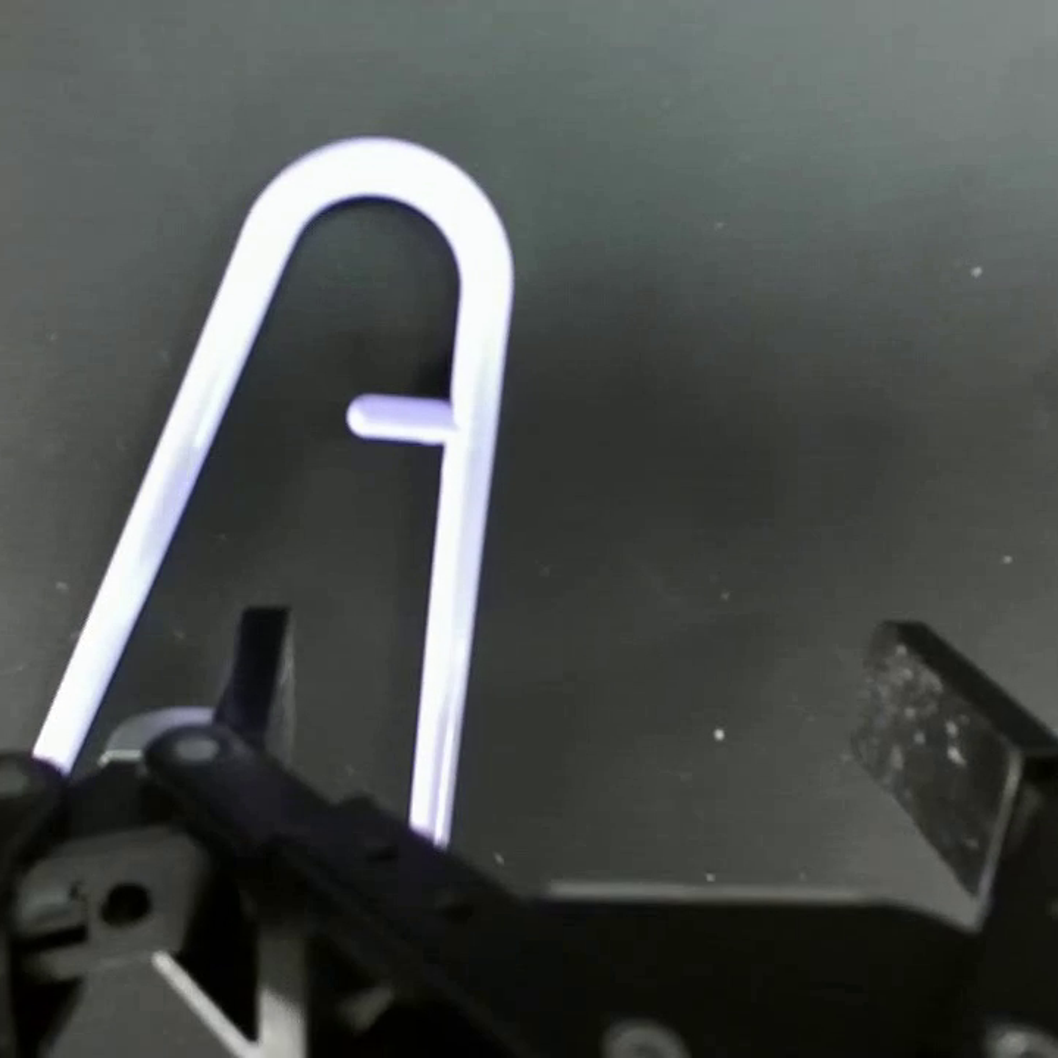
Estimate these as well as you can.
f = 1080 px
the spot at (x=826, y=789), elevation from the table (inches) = 0.0
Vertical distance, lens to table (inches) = 6.3
